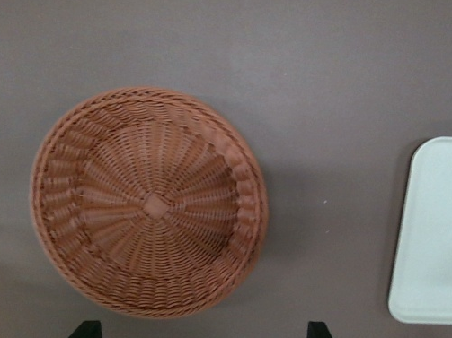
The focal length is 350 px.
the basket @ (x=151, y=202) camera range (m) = 0.466
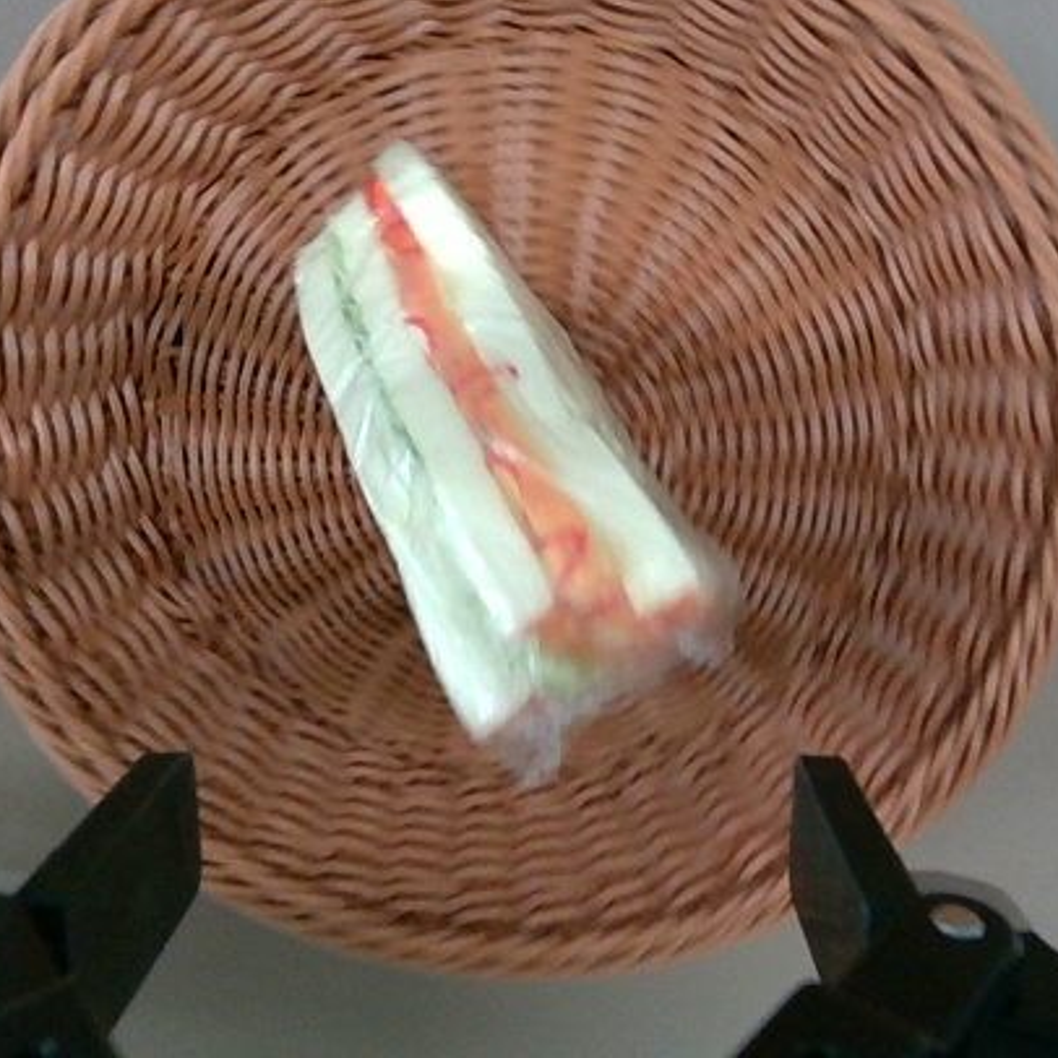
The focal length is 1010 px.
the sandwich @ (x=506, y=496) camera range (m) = 0.187
